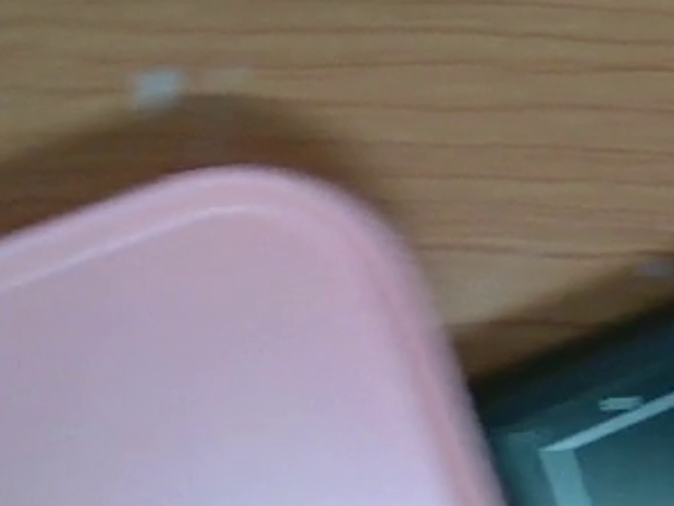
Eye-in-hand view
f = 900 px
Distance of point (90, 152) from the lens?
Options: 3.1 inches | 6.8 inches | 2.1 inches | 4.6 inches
6.8 inches
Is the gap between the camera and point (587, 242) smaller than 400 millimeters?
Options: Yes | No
Yes
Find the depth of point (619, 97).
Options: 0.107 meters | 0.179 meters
0.179 meters
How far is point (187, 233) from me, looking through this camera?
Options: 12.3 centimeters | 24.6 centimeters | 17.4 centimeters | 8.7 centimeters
17.4 centimeters
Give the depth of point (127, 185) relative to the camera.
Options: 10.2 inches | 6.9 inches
6.9 inches
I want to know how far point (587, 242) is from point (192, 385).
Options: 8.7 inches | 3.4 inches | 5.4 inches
3.4 inches
